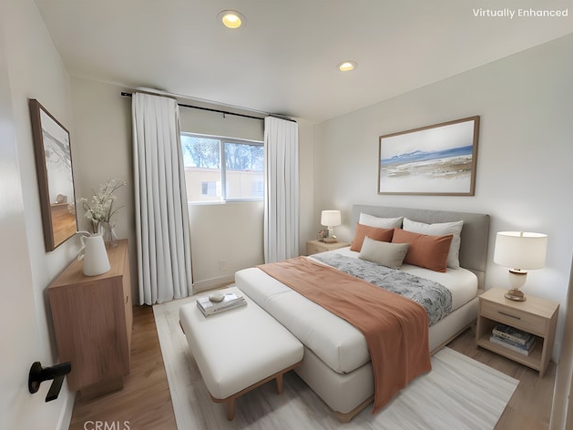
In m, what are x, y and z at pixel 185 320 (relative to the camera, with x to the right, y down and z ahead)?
(-0.79, 0.82, 1.87)

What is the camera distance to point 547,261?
1.99 m

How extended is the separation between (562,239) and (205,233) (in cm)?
363

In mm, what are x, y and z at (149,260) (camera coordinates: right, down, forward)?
(-1609, 529, 2816)

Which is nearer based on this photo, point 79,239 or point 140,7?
point 140,7

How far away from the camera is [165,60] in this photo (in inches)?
85.1

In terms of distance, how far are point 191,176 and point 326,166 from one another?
86.3 inches

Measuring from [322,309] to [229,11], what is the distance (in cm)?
213

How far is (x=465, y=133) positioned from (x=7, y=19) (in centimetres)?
342

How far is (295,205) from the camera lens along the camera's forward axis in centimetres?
394

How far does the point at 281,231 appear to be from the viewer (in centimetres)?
385

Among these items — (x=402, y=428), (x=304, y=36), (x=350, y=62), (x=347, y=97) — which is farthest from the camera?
(x=347, y=97)

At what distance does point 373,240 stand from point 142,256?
2.64 m

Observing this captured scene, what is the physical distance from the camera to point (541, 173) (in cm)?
201

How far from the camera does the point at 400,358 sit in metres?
1.57

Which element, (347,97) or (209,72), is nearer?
(209,72)

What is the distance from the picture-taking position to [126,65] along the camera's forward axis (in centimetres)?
223

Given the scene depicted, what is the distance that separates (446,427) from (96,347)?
86.2 inches

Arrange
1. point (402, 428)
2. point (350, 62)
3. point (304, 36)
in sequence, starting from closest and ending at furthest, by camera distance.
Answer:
point (402, 428) → point (304, 36) → point (350, 62)

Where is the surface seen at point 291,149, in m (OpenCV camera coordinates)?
(0.07, -1.05, 3.83)

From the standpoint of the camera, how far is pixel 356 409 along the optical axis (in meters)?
1.46

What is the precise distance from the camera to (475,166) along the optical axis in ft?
7.88

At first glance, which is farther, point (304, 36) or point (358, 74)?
point (358, 74)
